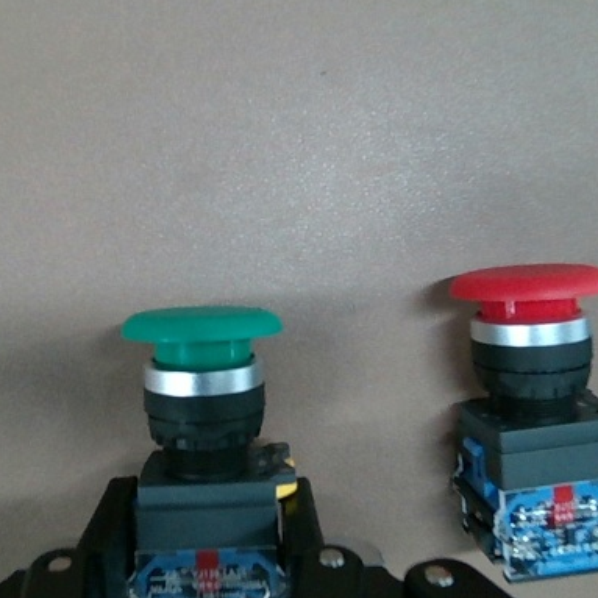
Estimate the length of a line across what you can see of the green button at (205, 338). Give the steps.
Real size ≈ 3.1 cm
Edge pixels: (125, 338), (255, 338)
Size in pixels = 255 - 125 = 130 px
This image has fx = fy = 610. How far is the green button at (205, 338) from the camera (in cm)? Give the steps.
Depth = focal length · real size / size in pixels = 610 · 3.1 / 130 = 14.5 cm
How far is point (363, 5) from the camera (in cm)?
16.9
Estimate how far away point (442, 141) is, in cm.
17.1
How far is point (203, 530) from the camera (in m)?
0.137
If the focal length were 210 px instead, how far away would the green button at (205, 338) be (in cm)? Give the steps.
Depth = focal length · real size / size in pixels = 210 · 3.1 / 130 = 5.0 cm
